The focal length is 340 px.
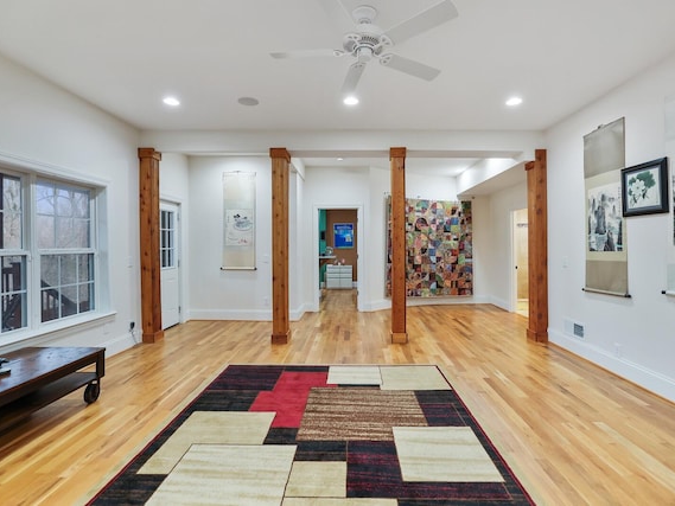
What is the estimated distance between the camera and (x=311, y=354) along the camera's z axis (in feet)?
13.2

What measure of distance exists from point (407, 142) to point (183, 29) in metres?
2.84

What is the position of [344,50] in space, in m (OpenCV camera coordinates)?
(0.05, -1.40, 2.38)

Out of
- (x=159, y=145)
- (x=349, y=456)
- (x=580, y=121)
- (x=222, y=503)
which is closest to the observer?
(x=222, y=503)

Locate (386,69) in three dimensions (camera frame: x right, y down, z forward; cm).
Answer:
(42, -158, 293)

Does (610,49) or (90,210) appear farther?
(90,210)

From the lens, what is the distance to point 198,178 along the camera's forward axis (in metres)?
5.95

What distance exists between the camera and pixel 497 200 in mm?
7024

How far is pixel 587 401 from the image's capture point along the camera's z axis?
2.68m

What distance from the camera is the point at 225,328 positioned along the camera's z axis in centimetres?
533

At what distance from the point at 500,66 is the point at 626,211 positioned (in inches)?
71.2

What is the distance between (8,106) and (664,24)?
506 centimetres

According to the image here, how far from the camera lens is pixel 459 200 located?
7376 millimetres

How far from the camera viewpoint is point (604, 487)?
1.72 m

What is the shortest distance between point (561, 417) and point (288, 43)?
3.45 meters

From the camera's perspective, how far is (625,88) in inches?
123

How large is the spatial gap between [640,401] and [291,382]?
115 inches

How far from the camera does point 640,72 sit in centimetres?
294

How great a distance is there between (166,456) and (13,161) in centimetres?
277

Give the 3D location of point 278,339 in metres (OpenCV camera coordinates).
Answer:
(-0.76, 1.12, 4.48)

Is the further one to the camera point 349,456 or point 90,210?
point 90,210

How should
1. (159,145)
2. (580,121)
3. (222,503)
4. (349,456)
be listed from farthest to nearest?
(159,145) → (580,121) → (349,456) → (222,503)

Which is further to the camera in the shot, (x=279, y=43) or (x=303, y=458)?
(x=279, y=43)
